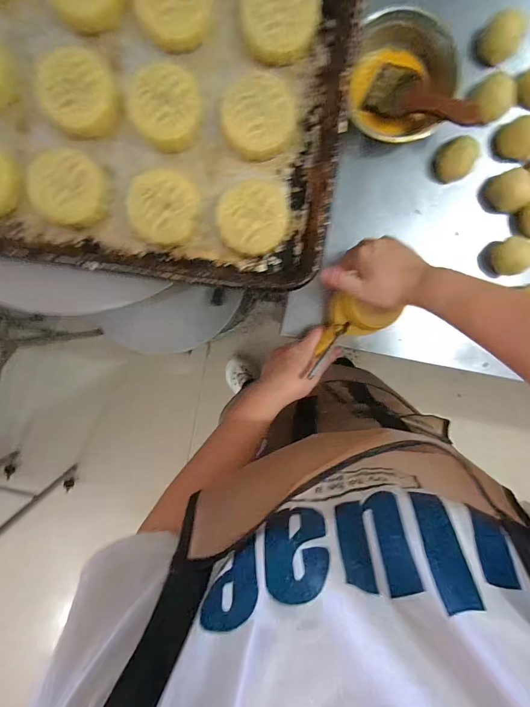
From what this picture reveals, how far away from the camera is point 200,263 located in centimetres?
34.8

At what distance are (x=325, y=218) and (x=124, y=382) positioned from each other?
54.31 inches

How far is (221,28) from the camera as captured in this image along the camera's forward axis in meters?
0.31

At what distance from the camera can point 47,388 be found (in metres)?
1.40

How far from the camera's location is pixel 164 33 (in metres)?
0.30

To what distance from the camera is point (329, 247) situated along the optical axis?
0.60 metres

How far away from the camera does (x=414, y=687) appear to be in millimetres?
149

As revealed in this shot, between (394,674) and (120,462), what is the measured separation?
5.368ft

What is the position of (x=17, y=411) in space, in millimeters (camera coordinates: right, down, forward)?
(-952, 222, 1322)

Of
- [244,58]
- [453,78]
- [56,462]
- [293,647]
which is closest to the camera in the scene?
[293,647]

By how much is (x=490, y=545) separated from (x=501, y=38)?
65.5cm

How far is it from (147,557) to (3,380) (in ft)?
4.14

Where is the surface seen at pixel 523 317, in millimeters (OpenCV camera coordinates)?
(222, -31, 295)

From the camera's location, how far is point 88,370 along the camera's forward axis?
143.9 centimetres

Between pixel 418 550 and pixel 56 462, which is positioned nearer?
pixel 418 550

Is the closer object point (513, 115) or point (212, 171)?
point (212, 171)

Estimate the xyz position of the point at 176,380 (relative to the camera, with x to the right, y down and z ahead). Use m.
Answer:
(-0.385, 0.116, 1.486)

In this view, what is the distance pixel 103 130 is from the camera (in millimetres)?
328

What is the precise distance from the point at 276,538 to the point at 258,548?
1.3cm

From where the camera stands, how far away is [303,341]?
0.49 m

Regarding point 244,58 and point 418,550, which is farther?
point 244,58

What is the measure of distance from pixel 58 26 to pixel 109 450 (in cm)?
152.4

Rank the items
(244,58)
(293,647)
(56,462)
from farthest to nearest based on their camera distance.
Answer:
(56,462) → (244,58) → (293,647)
